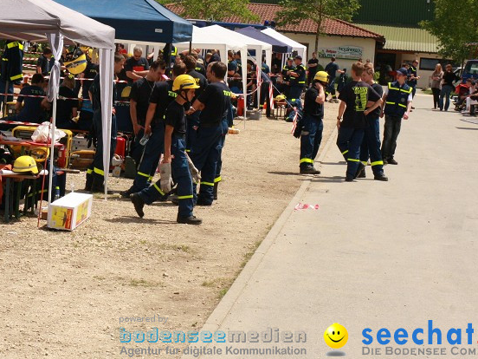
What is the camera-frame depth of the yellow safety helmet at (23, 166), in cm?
1003.1
